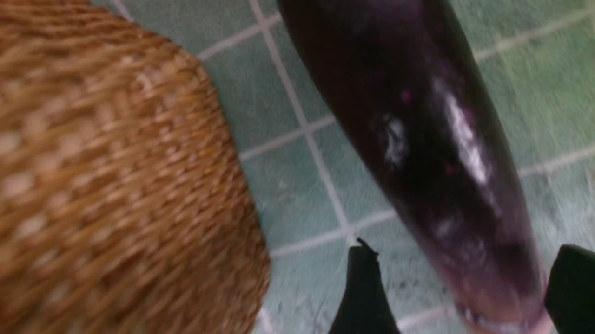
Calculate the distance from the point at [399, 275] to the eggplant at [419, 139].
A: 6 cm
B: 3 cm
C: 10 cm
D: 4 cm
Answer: A: 6 cm
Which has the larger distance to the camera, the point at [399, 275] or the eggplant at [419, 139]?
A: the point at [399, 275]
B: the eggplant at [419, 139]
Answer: A: the point at [399, 275]
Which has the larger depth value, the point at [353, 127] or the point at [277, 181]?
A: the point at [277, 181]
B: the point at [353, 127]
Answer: A: the point at [277, 181]
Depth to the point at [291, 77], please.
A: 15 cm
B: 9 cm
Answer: A: 15 cm
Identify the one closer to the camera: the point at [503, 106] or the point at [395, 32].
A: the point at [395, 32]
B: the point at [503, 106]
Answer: A: the point at [395, 32]
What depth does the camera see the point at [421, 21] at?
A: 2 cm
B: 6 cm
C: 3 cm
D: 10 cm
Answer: D: 10 cm
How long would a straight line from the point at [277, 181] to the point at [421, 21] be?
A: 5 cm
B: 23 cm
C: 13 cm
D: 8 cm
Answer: D: 8 cm
